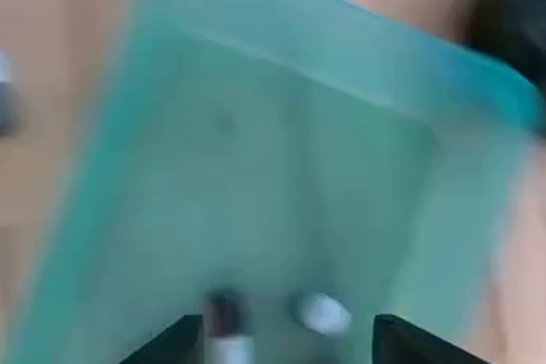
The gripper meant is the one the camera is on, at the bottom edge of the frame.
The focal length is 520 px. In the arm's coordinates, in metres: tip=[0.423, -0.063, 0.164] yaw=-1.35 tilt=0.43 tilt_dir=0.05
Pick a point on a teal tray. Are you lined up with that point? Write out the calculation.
Teal tray: at (301, 157)
Where the gripper would land: (247, 315)
Offset right in the picture ≈ 0.030 m
Offset up in the picture ≈ 0.088 m
Picture right, in the arm's axes = (cos(yaw), sin(yaw)) = (cos(-1.35), sin(-1.35)) = (0.219, -0.976)
Picture up, in the arm's axes = (-sin(yaw), cos(yaw)) = (0.976, 0.219)
Move = offset right · picture right + offset up · picture up = 0.030 · (0.219, -0.976) + 0.088 · (0.976, 0.219) = (0.092, -0.010) m
New position = tip + move = (0.423, -0.063) + (0.092, -0.010) = (0.515, -0.073) m
Distance to move = √(0.092² + (-0.010)²) = 0.093 m
Lined up (within 0.02 m)? 0.093 ≥ 0.02, so no
